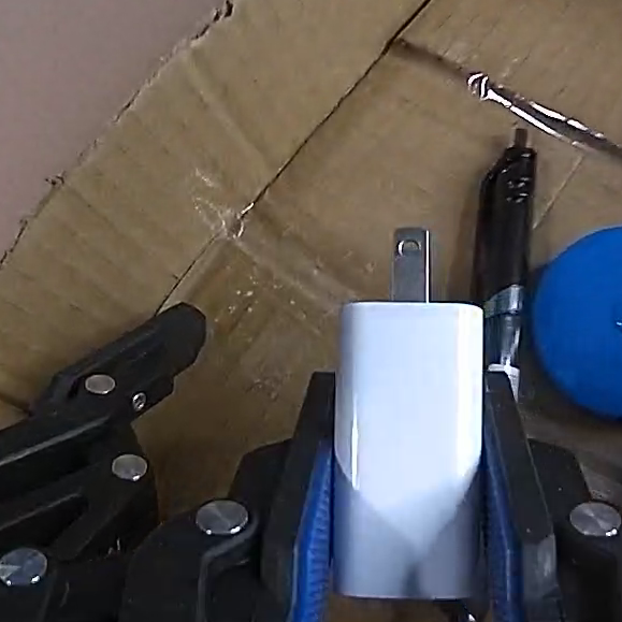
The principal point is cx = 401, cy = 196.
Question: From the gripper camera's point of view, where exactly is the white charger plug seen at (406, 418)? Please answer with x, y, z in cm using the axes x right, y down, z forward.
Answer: (0.0, 3.1, 10.0)

